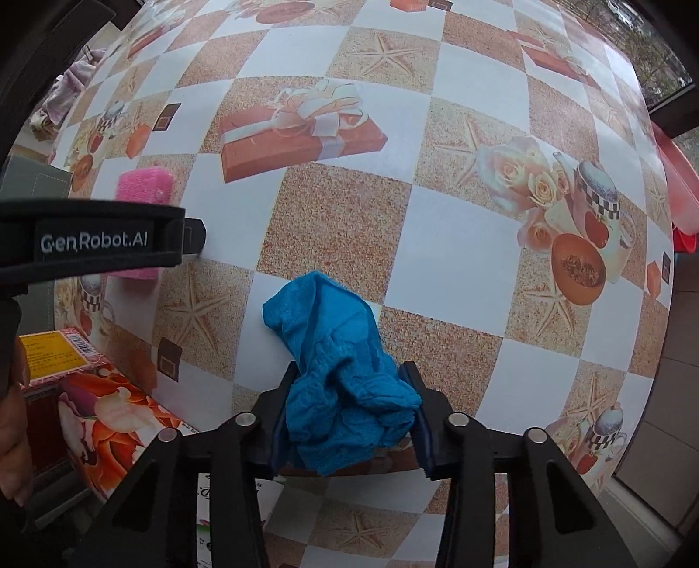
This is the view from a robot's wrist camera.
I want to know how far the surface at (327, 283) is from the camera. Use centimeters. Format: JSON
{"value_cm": 10.3}

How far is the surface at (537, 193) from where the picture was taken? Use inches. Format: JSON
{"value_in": 4.7}

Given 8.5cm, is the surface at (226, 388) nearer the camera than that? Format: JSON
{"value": false}

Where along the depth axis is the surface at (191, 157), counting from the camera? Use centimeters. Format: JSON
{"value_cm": 13.2}

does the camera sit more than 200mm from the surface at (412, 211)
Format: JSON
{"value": false}

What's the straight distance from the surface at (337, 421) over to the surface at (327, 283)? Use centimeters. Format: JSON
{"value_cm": 5.2}

